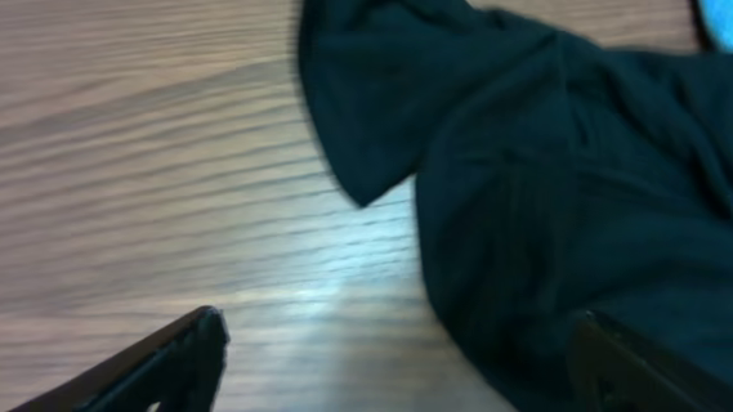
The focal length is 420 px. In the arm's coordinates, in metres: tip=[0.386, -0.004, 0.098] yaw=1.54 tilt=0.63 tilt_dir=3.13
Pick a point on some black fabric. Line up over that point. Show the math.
Black fabric: at (611, 166)
Spot straight below the gripper: (399, 296)
Gap right in the picture ≈ 0.098 m
Gap up in the picture ≈ 0.059 m
Picture right, in the arm's axes = (cos(yaw), sin(yaw)) = (cos(1.54), sin(1.54)) = (0.031, 1.000)
Picture up, in the arm's axes = (-sin(yaw), cos(yaw)) = (-1.000, 0.031)
Move = gap right · picture right + gap up · picture up = 0.098 · (0.031, 1.000) + 0.059 · (-1.000, 0.031) = (-0.056, 0.100) m
Target = tip + move = (0.386, -0.004) + (-0.056, 0.100) = (0.330, 0.096) m
Length of the move = √((-0.056)² + 0.100²) = 0.115 m
Lined up to begin with (within 0.02 m)? 0.115 ≥ 0.02, so no
